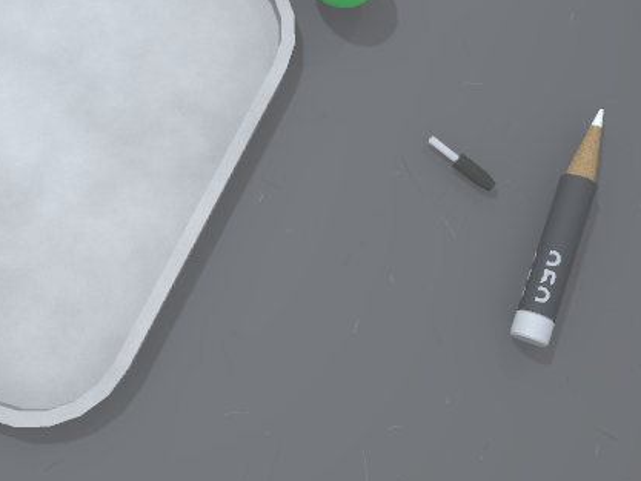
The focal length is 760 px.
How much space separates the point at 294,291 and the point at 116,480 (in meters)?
0.12

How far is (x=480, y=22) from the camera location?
41.5 cm

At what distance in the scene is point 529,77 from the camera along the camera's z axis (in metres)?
0.41

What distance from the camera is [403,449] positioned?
14.98 inches

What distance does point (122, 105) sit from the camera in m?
0.38

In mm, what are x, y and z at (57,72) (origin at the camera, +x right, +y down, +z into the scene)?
(-132, -84, 372)

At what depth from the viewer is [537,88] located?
0.41 m

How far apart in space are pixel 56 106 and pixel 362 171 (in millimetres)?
157

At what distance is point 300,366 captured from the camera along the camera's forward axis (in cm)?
37.7

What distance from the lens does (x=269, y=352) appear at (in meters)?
0.38

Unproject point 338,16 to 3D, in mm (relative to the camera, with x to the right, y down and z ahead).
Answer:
(10, -120, 402)

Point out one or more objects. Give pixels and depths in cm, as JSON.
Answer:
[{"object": "marker", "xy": [558, 243], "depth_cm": 38.7}, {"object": "plug", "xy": [466, 166], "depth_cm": 39.4}, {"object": "tray", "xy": [20, 126], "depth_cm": 36.7}]

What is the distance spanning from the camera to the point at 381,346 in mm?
385
